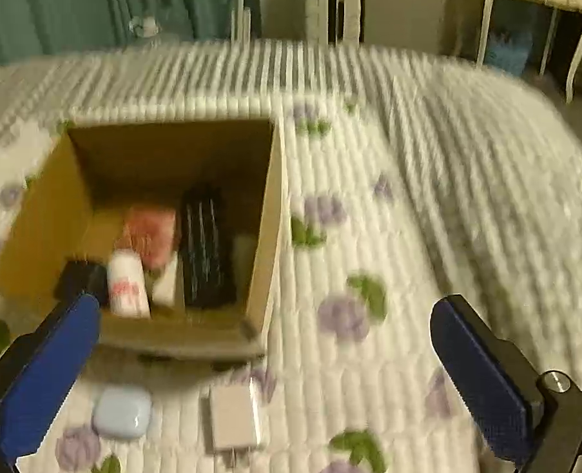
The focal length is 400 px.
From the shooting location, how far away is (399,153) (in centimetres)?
44.1

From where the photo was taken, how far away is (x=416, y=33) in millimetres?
1732

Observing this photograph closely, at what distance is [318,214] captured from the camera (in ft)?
1.317

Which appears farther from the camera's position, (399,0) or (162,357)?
(399,0)

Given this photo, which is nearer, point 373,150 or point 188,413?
point 188,413

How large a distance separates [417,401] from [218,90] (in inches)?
18.19

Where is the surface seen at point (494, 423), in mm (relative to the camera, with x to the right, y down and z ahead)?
(45, 43, 74)

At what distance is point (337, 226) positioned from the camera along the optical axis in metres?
0.391

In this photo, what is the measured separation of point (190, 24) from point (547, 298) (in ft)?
7.514

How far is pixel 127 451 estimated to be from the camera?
0.901 feet

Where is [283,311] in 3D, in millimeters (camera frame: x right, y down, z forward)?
(-6, 66, 346)

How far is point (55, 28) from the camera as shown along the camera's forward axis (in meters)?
1.396

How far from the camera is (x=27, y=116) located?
50.4 centimetres

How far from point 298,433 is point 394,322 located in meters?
0.119

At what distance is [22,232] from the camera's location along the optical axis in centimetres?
29.1

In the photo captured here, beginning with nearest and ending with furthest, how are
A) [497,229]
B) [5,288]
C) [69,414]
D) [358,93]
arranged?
1. [5,288]
2. [69,414]
3. [497,229]
4. [358,93]

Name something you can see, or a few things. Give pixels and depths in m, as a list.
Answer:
- white charger (236, 416): 0.281 m
- cardboard box (268, 210): 0.286 m
- pale blue case (121, 414): 0.283 m
- bed (397, 261): 0.358 m

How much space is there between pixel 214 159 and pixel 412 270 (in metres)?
0.214
